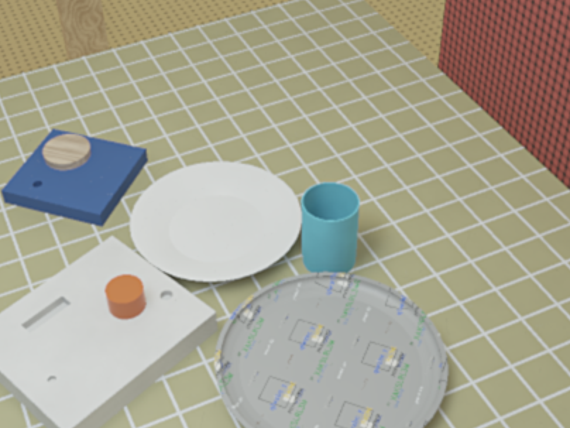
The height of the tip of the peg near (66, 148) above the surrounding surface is 8 mm.
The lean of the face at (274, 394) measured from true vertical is 90°.
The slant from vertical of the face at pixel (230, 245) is 90°.
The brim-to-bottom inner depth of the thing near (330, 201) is 70 mm.
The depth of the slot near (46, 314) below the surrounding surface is 9 mm.
